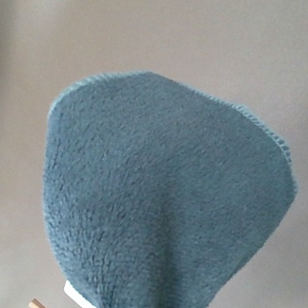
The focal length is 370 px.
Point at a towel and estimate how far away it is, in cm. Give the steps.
Location: (163, 228)
Edge pixels: (43, 180), (219, 289)
Size in the image = sqrt((219 - 43)**2 + (289 - 180)**2) = 207 px
Physical size ~ 7.3 cm
Depth = focal length * physical size / size in the image = 370 * 7.3 / 207 = 13.0 cm
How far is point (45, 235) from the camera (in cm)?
66.7
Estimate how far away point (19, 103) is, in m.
0.533
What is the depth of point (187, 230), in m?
0.128
